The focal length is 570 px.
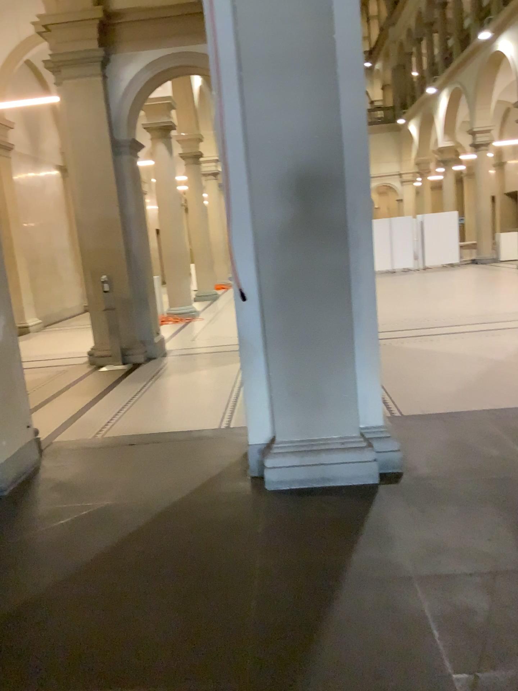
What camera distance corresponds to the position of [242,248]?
11.8 feet

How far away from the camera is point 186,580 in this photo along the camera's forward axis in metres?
2.73

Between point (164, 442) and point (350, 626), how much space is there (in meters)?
2.64

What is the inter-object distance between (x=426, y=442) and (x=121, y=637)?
8.33ft

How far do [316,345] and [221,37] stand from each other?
6.35 feet

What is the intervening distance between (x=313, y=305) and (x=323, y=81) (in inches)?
51.2

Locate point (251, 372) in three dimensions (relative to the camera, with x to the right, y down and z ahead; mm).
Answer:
(-45, 226, 3758)

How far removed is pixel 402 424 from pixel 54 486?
8.62ft

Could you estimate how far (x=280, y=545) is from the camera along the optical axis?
2.96 m

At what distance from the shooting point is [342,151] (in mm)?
3430

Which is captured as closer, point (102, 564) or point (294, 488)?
point (102, 564)

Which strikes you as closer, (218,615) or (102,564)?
(218,615)

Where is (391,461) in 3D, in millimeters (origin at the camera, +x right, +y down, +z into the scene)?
(857, 795, 3691)

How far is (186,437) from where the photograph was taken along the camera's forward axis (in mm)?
4734

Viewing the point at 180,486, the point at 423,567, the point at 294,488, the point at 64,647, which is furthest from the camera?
the point at 180,486

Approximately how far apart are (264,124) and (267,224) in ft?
1.89

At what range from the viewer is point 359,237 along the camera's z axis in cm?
356

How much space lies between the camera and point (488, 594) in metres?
2.43

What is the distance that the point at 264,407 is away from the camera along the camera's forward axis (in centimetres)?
375

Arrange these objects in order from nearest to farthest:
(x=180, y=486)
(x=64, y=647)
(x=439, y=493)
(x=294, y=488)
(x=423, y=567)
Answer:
1. (x=64, y=647)
2. (x=423, y=567)
3. (x=439, y=493)
4. (x=294, y=488)
5. (x=180, y=486)

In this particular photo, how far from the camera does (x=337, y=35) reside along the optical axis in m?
3.28

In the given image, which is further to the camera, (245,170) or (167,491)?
(167,491)

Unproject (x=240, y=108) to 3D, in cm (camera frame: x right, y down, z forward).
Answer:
(-11, -137, 343)
